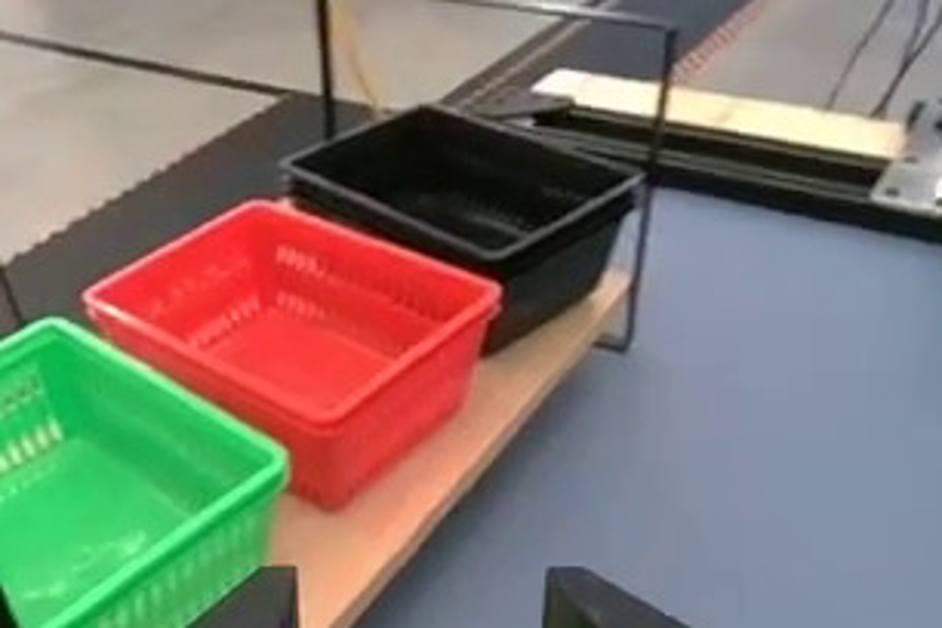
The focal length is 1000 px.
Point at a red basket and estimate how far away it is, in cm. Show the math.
Position in the image: (309, 324)
Edge pixels: (202, 229), (437, 424)
Size in the image = √((437 - 202)² + (424 - 229)²) = 305 px
Actual size ≈ 14.1 cm
Depth = focal length × actual size / size in the image = 1000 × 14.1 / 305 = 46.2 cm
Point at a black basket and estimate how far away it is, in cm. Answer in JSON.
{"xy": [509, 204], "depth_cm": 54.3}
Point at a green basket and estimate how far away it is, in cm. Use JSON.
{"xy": [50, 457], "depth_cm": 43.3}
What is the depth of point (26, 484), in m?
0.421
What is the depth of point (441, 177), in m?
0.574
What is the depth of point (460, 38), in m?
3.259
